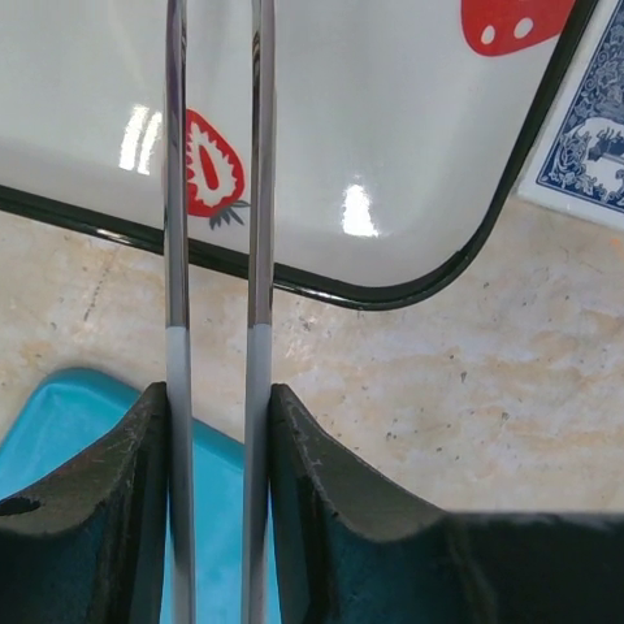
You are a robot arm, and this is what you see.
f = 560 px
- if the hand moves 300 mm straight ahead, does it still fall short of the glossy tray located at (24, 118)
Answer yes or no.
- no
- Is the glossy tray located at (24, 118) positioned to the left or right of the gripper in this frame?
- Left.
